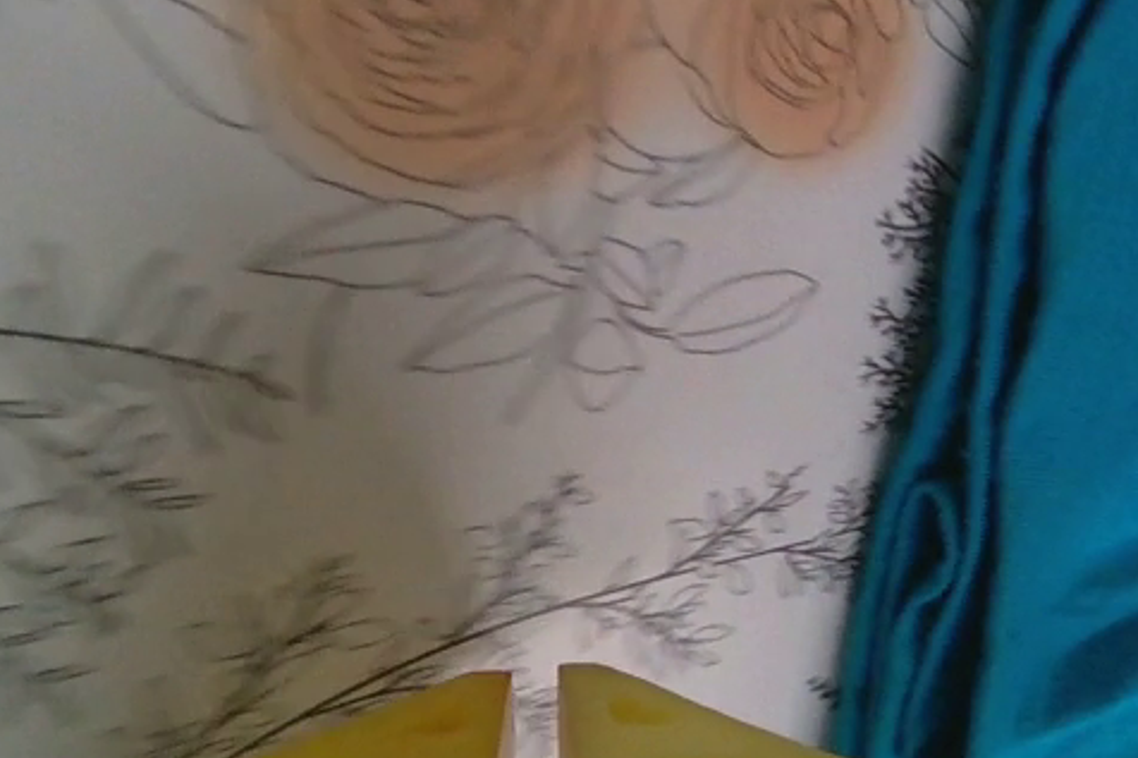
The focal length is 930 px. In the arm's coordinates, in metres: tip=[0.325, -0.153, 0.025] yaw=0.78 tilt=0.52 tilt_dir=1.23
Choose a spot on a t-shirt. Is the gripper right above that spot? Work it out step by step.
T-shirt: at (1110, 398)
Spot straight below the gripper: (496, 670)
Gap right in the picture ≈ 0.093 m
Gap up in the picture ≈ 0.021 m
Picture right, in the arm's axes = (cos(yaw), sin(yaw)) = (cos(0.78), sin(0.78)) = (0.711, 0.703)
Picture up, in the arm's axes = (-sin(yaw), cos(yaw)) = (-0.703, 0.711)
Move = gap right × picture right + gap up × picture up = 0.093 × (0.711, 0.703) + 0.021 × (-0.703, 0.711) = (0.051, 0.080) m
New position = tip + move = (0.325, -0.153) + (0.051, 0.080) = (0.376, -0.073) m
Distance to move = √(0.051² + 0.080²) = 0.095 m
Lined up (within 0.02 m)? 0.095 ≥ 0.02, so no
